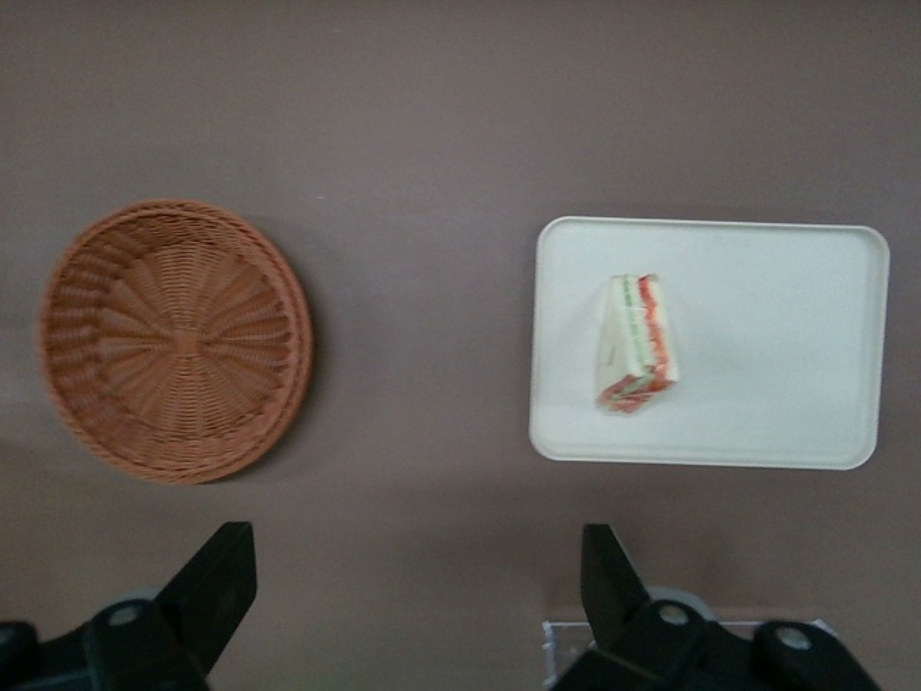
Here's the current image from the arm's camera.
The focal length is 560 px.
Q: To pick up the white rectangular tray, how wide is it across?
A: 10.5 inches
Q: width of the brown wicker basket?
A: 11.4 inches
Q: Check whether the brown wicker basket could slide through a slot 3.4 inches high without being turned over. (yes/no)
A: yes
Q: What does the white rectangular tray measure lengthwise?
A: 14.9 inches
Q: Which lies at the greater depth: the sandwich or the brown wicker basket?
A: the brown wicker basket
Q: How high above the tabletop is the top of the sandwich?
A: 4.2 inches
